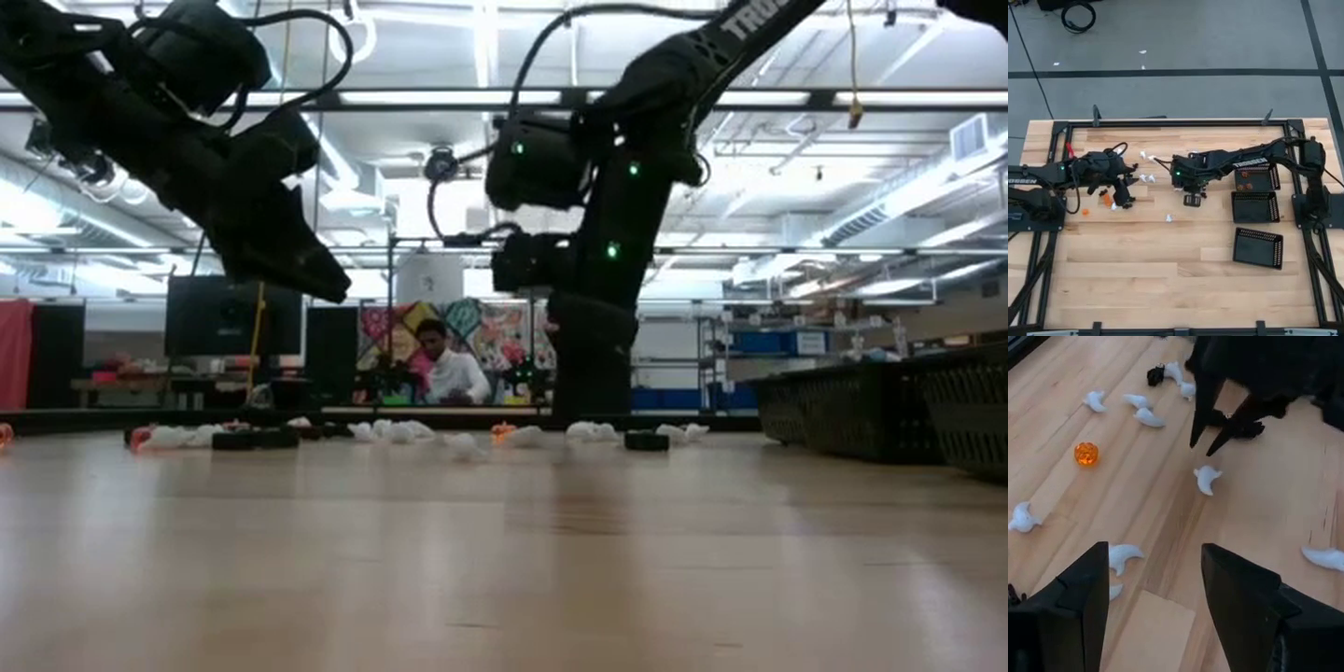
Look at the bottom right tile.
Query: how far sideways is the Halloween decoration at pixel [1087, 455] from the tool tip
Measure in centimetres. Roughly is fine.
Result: left 6 centimetres
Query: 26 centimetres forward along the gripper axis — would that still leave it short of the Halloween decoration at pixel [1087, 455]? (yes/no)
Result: no
